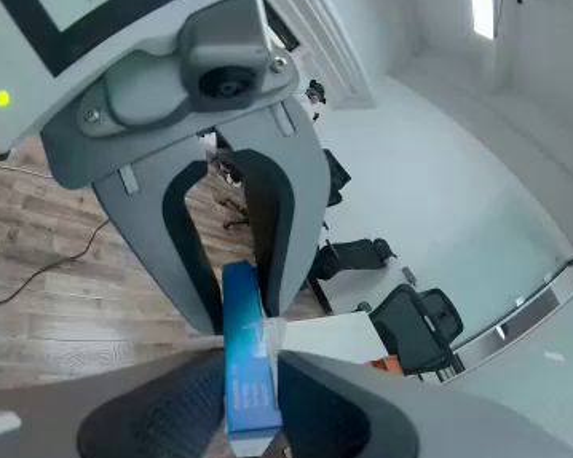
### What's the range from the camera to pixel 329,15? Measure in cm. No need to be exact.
Around 199cm.

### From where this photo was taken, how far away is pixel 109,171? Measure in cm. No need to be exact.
Depth: 9cm.

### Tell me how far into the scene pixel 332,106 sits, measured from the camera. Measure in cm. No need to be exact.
Around 335cm.

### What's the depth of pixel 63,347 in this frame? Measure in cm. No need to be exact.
About 63cm.

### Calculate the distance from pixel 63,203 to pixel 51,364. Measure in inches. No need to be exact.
Estimated: 32in.

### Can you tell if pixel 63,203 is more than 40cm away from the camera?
Yes.

